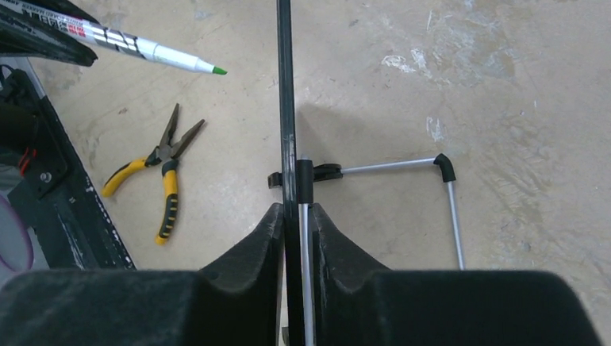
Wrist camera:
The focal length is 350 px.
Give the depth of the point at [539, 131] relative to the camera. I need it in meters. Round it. 0.29 m.
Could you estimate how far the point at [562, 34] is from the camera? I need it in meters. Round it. 0.30 m.
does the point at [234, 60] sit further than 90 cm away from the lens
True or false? False.
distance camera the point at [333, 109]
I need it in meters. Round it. 0.35 m.
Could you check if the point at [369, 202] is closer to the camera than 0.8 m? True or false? True.
